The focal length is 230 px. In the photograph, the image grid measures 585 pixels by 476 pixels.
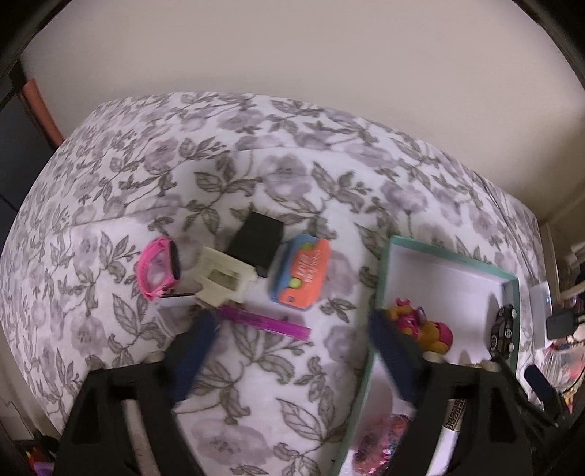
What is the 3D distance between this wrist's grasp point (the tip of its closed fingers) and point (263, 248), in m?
0.085

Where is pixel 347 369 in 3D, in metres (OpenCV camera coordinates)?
(0.053, 0.111, 0.187)

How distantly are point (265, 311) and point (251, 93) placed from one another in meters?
0.401

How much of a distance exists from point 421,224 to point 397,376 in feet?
0.754

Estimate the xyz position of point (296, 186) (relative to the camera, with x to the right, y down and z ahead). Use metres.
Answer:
(0.006, -0.076, 0.258)

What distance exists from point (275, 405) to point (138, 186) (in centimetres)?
32.7

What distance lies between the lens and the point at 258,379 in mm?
182

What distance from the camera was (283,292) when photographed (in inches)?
7.70

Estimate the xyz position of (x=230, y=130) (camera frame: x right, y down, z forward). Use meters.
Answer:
(-0.094, -0.188, 0.304)

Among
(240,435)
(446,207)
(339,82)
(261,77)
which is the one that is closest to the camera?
(240,435)

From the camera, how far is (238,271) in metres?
0.191

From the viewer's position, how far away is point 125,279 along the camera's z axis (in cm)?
21.0

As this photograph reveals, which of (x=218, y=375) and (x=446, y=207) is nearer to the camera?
(x=218, y=375)

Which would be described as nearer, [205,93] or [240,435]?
[240,435]

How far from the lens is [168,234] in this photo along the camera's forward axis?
0.230 m

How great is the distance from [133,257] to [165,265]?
0.167ft

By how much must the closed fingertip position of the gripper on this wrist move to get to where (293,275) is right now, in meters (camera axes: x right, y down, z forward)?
(0.002, -0.013, 0.070)

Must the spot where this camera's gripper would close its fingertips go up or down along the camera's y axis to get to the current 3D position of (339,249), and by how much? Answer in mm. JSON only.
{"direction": "up", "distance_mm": 37}

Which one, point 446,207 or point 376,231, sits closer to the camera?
point 376,231

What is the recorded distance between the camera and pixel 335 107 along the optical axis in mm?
339

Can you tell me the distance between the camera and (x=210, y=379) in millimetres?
178

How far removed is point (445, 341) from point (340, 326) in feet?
0.339

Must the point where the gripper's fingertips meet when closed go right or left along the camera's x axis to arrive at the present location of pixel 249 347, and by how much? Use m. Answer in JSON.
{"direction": "left", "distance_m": 0.038}

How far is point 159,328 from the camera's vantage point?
19.3 cm

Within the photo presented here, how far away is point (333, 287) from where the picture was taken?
0.218 m

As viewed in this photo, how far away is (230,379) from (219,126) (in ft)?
1.143

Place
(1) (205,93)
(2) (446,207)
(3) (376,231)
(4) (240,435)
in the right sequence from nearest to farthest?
(4) (240,435) < (3) (376,231) < (2) (446,207) < (1) (205,93)
